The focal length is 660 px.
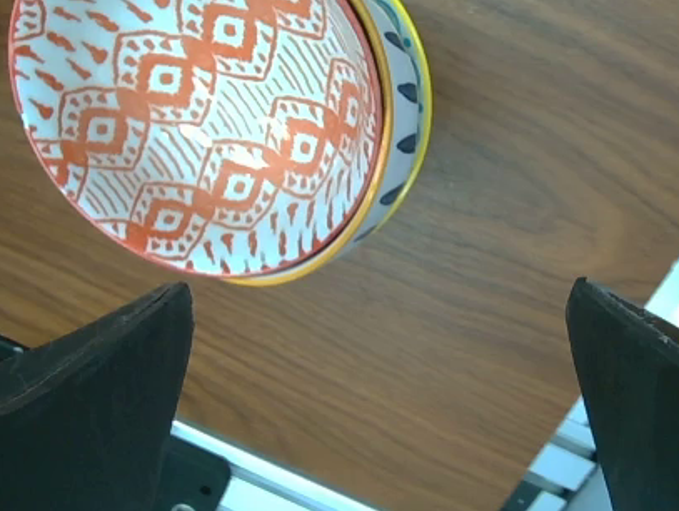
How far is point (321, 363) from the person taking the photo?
33.5 centimetres

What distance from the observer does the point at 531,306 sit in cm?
30.7

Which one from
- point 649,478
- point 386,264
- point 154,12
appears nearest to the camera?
point 649,478

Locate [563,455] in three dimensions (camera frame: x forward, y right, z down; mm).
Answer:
(358, 123, 109)

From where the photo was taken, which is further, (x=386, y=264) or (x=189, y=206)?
(x=386, y=264)

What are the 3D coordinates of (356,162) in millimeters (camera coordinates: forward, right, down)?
(203, 5, -29)

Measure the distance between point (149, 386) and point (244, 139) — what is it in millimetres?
140

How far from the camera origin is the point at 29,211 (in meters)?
0.325

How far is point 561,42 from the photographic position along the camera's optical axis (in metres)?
0.260

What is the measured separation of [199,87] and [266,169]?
0.127 ft

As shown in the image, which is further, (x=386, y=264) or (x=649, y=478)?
(x=386, y=264)

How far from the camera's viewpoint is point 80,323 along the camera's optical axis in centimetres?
34.6

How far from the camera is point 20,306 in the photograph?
0.347 m

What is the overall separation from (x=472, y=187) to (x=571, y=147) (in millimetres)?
46

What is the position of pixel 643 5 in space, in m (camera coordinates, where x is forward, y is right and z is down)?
(0.250, 0.122, -0.100)

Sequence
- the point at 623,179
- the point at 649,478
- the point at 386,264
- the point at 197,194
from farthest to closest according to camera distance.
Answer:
the point at 386,264, the point at 623,179, the point at 197,194, the point at 649,478

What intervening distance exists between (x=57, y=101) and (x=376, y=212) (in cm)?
11.2

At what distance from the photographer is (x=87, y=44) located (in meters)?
0.222

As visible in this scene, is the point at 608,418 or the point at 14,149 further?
the point at 14,149

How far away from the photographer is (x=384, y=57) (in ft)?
0.610

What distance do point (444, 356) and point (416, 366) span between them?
0.60 inches

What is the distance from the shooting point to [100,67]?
9.05 inches
